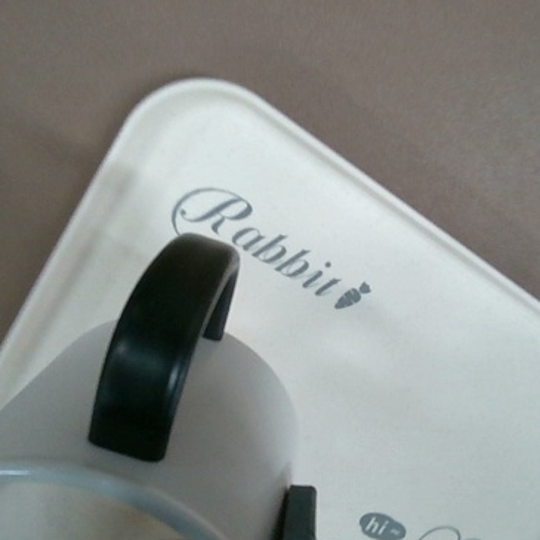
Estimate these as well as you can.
Do you know how wide the black loop handle is, in centimeters?
1.6 centimetres
Give an estimate of the overall length of the black loop handle. Answer in centimeters.
5.0 centimetres
What depth would a depth sensor at the camera report for the tray, in centimeters?
28.1 centimetres
Along the viewing direction, how far away is the black loop handle, in centimeters?
11.4 centimetres
